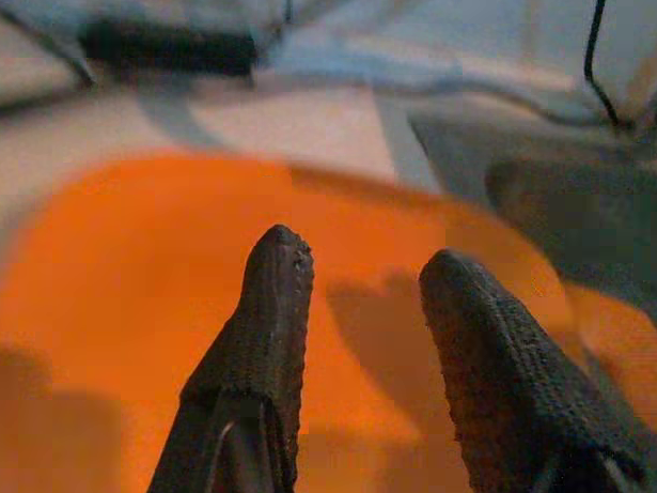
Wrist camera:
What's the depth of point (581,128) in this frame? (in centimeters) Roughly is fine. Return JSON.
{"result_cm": 45}
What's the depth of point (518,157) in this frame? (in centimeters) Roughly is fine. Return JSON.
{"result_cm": 37}
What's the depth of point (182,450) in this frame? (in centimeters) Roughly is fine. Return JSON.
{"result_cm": 6}
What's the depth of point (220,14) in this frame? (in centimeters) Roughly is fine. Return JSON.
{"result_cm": 36}
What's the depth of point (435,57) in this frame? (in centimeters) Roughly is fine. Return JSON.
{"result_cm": 41}
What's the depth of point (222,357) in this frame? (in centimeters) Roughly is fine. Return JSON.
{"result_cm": 6}
